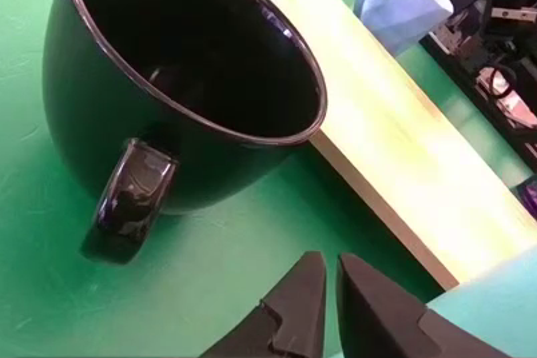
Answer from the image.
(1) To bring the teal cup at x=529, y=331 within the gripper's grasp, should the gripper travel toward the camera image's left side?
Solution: no
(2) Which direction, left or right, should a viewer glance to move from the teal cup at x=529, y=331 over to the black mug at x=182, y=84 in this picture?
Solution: left
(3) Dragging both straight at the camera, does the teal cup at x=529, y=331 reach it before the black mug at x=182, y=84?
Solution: yes
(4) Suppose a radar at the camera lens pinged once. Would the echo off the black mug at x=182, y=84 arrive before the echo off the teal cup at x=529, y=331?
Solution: no
